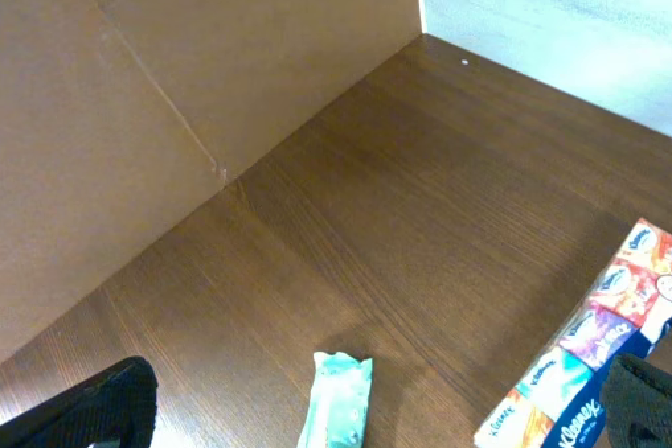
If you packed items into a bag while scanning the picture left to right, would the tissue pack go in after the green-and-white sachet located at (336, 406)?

yes

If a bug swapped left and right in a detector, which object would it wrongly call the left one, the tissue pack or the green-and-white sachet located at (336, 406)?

the tissue pack

